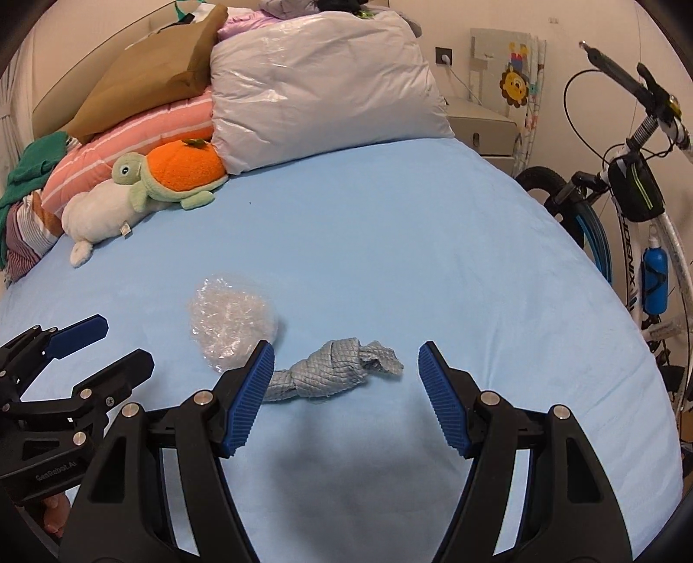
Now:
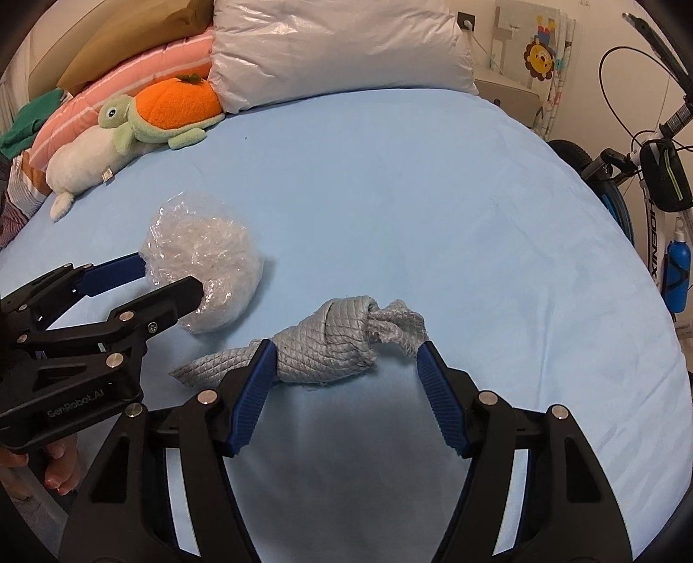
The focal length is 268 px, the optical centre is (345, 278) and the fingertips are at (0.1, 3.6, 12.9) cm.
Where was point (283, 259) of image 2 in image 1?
[293, 319]
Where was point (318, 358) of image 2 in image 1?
[328, 376]
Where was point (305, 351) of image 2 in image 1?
[318, 373]
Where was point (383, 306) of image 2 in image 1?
[365, 345]
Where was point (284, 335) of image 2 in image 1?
[301, 364]
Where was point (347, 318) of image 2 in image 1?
[347, 350]
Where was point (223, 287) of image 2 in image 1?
[246, 343]
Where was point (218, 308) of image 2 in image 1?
[243, 357]
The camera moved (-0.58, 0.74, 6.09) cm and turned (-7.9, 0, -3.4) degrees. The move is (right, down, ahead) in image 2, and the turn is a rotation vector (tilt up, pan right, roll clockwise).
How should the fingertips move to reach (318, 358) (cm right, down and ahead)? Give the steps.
Same point in image 1: (328, 376)
Lens distortion: too large to triangulate
Estimated depth: about 11.0 cm
Right of the camera = (x - centre x) * depth / focal length = (318 - 345) * 11.0 / 268 = -1.1 cm
Down from the camera = (y - centre y) * depth / focal length = (358 - 278) * 11.0 / 268 = 3.3 cm
Offset = (right, down, depth) - fingertips = (-1.1, 3.3, 11.0) - (0.1, 3.6, 12.9) = (-1.2, -0.3, -1.9) cm
Between the fingers? yes
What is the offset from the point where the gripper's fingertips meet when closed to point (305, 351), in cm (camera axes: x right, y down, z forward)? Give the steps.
Same point in image 1: (318, 373)
Lens distortion: too large to triangulate
Estimated depth: about 11.2 cm
Right of the camera = (x - centre x) * depth / focal length = (305 - 345) * 11.2 / 268 = -1.7 cm
Down from the camera = (y - centre y) * depth / focal length = (351 - 278) * 11.2 / 268 = 3.1 cm
Offset = (right, down, depth) - fingertips = (-1.7, 3.1, 11.2) - (0.1, 3.6, 12.9) = (-1.8, -0.5, -1.7) cm
Between the fingers? yes
